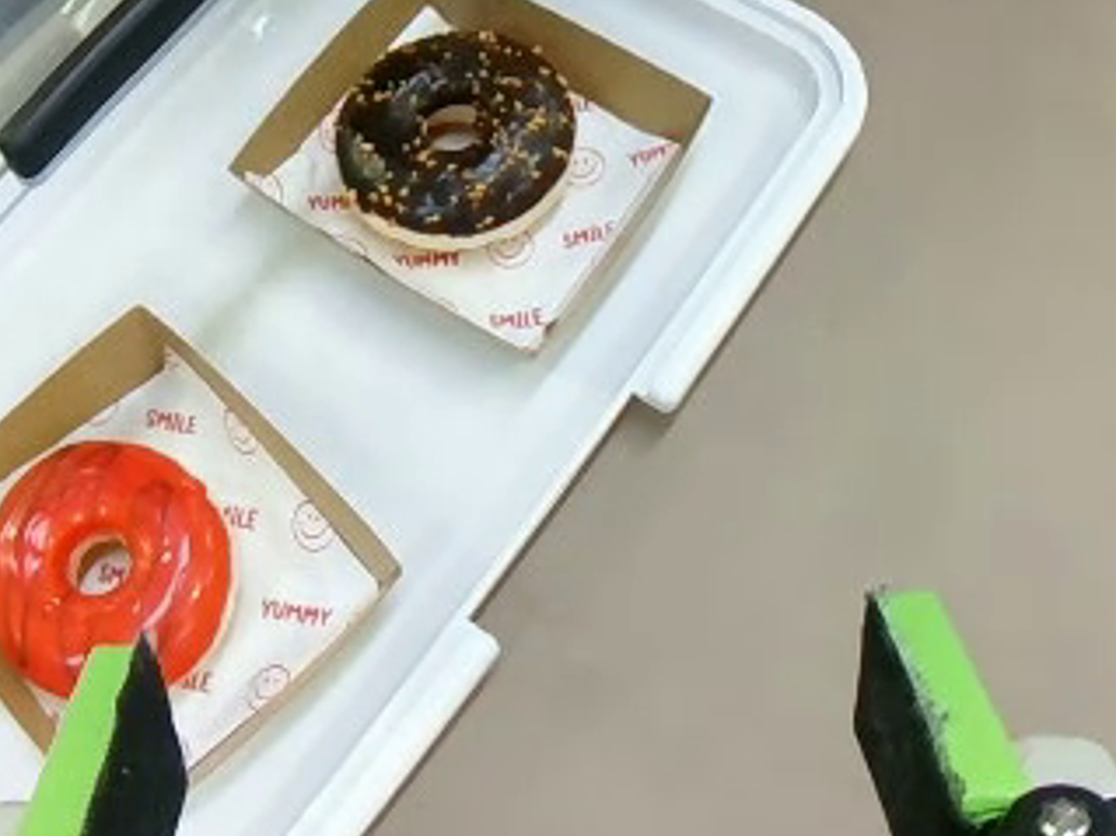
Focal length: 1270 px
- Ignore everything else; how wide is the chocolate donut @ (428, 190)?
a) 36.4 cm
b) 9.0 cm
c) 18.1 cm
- b
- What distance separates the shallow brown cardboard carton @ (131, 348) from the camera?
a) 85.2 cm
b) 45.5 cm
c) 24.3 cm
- b
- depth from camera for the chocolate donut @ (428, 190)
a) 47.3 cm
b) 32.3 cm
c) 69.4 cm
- a
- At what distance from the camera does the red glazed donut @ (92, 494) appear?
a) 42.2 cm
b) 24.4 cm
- a
